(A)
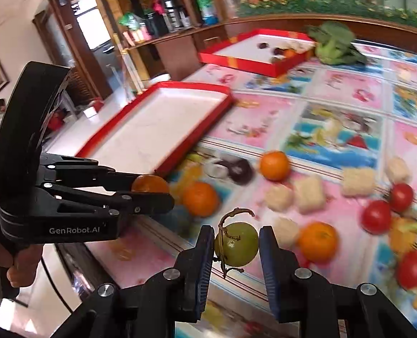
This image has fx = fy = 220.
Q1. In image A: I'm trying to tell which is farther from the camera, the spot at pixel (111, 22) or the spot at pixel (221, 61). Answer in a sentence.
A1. Of the spot at pixel (111, 22) and the spot at pixel (221, 61), the one sitting further away is the spot at pixel (111, 22).

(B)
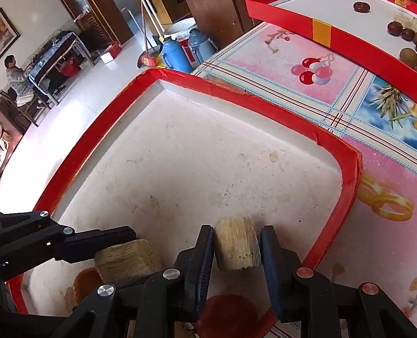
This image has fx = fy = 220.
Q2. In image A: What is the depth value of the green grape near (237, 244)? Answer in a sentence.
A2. The green grape near (237, 244) appears at a camera distance of 114 millimetres.

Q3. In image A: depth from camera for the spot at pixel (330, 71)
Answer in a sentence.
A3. The camera is separated from the spot at pixel (330, 71) by 387 millimetres.

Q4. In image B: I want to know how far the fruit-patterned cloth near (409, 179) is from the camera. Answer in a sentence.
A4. Looking through the camera, the fruit-patterned cloth near (409, 179) is about 104 millimetres away.

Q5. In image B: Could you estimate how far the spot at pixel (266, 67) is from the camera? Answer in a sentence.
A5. Judging by eye, the spot at pixel (266, 67) is 200 millimetres from the camera.

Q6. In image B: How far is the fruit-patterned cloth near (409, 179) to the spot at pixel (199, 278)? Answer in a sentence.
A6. In the real scene, the fruit-patterned cloth near (409, 179) and the spot at pixel (199, 278) are separated by 147 millimetres, point to point.

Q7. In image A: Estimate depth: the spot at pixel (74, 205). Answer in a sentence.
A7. In camera coordinates, the spot at pixel (74, 205) has a depth of 116 millimetres.

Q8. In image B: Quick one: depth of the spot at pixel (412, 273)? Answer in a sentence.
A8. The camera sees the spot at pixel (412, 273) at a depth of 77 millimetres.

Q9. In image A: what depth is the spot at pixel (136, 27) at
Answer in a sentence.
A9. Measured from the camera, the spot at pixel (136, 27) is 1593 millimetres away.

